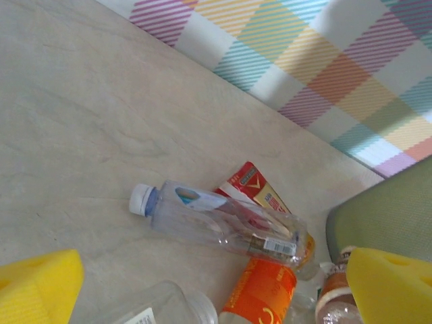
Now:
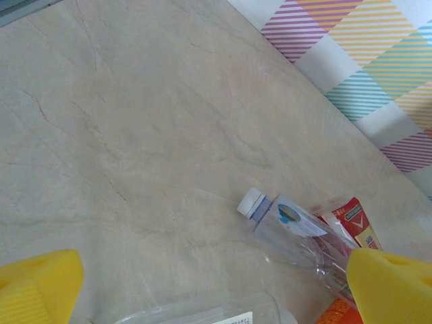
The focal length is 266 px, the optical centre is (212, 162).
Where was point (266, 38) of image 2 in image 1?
[138, 25]
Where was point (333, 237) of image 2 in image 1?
[233, 204]
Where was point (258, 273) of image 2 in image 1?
[170, 264]
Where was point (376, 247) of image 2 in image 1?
[276, 202]
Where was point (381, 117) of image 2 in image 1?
[268, 81]
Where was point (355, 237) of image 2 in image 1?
[253, 198]
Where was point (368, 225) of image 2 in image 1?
[266, 183]
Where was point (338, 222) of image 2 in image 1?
[235, 189]
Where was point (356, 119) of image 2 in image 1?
[249, 88]
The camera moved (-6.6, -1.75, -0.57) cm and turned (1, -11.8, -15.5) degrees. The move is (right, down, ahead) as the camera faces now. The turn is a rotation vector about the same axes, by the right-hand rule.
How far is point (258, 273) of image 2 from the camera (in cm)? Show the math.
In image 1: (170, 264)
Lens distortion: small
Without the rotation = (170, 264) rotated by (-1, 11.8, 15.5) degrees = (198, 260)
Disparity in x = 198 − 258 = -60 px
Pixels from centre = 198 − 212 = -14 px
Depth = (focal length × move right − pixels from centre × move ahead) ÷ disparity = (266 × (-6.6) − (-14) × (-0.57)) ÷ (-60) = (-1755.6 − 7.98) ÷ (-60) = -1763.58 ÷ (-60) = 29.4 cm
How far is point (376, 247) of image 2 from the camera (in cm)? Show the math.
In image 1: (276, 202)
Lens distortion: small
Without the rotation = (276, 202) rotated by (-1, 11.8, 15.5) degrees = (322, 234)
Disparity in x = 322 − 376 = -54 px
Pixels from centre = 322 − 212 = 110 px
Depth = (focal length × move right − pixels from centre × move ahead) ÷ disparity = (266 × (-6.6) − 110 × (-0.57)) ÷ (-54) = (-1755.6 − (-62.7)) ÷ (-54) = -1692.9 ÷ (-54) = 31.4 cm
